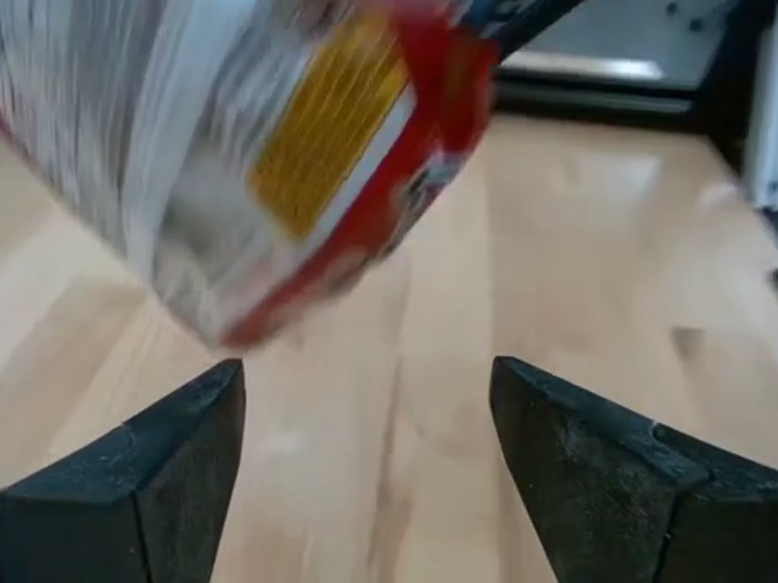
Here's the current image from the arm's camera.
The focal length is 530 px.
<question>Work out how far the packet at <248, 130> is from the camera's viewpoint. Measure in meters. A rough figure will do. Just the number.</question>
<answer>0.09</answer>
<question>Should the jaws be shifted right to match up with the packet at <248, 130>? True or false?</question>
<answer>false</answer>
